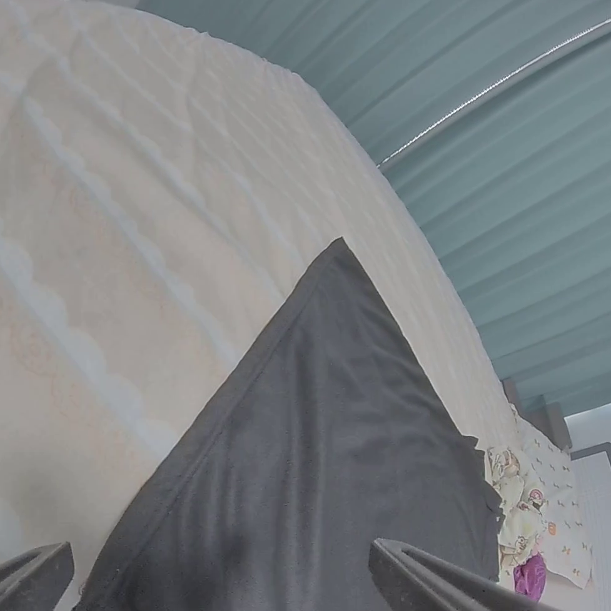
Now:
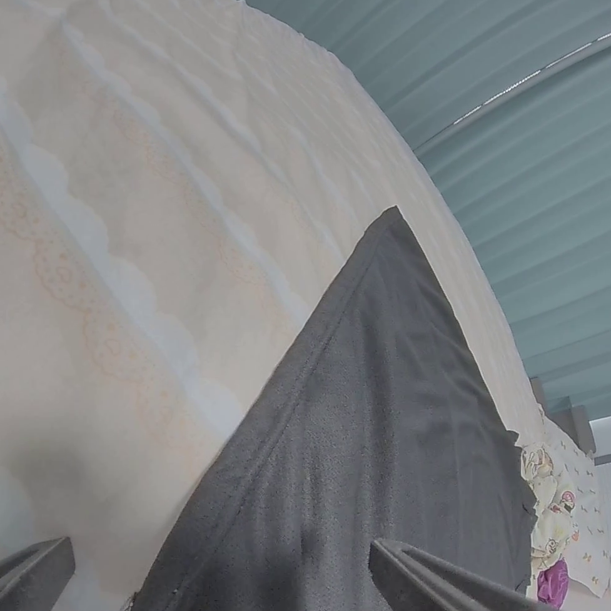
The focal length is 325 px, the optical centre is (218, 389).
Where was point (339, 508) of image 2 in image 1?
[265, 517]
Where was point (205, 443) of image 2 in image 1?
[146, 470]
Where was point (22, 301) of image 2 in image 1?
[5, 373]
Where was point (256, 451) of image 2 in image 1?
[188, 475]
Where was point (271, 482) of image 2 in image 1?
[201, 498]
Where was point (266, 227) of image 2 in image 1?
[203, 283]
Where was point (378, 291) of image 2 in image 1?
[313, 325]
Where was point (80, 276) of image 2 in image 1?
[46, 349]
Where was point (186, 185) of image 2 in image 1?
[132, 255]
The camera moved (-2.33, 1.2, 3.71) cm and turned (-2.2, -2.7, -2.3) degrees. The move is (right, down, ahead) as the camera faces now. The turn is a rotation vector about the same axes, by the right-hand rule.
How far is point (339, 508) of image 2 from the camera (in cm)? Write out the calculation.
In image 1: (265, 517)
Lens distortion: too large to triangulate
Estimated depth ≈ 13.6 cm
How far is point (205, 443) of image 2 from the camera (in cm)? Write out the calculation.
In image 1: (146, 470)
Lens distortion: small
Corrected for the turn = (146, 470) rotated by (2.2, 2.7, 2.3) degrees = (160, 454)
Parallax in x = 160 - 205 = -45 px
Pixels from centre = 160 - 218 = -58 px
Depth = (focal length · move right - pixels from centre · move ahead) / parallax = (325 · (-2.33) - (-58) · 3.71) / (-45) = (-757.25 - (-215.18)) / (-45) = -542.07 / (-45) = 12.0 cm
